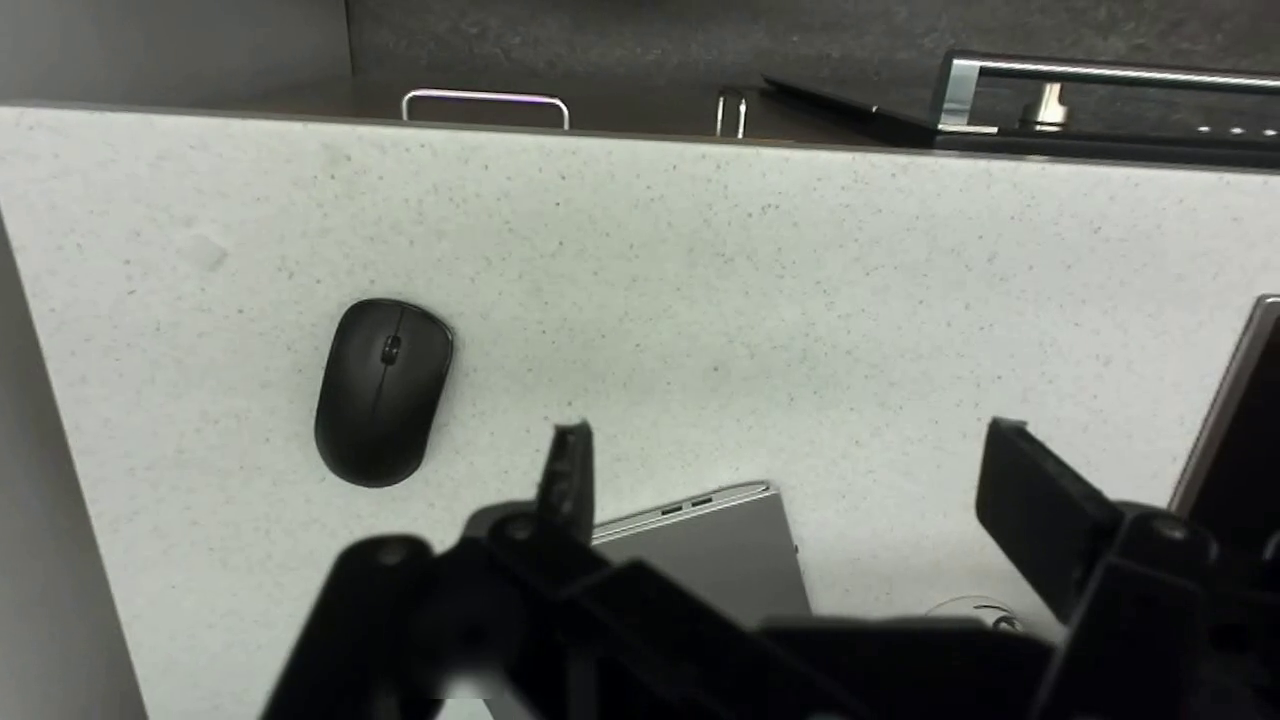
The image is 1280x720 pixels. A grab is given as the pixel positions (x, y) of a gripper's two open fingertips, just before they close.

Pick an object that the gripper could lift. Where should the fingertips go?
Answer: [[309, 368], [456, 411]]

